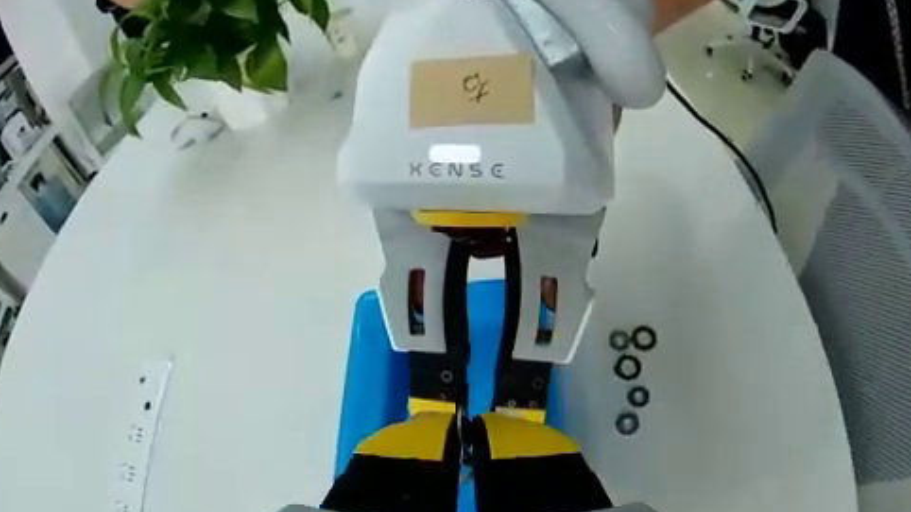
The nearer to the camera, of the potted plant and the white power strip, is the white power strip.
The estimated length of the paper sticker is 25 millimetres.
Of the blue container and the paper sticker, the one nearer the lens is the paper sticker.
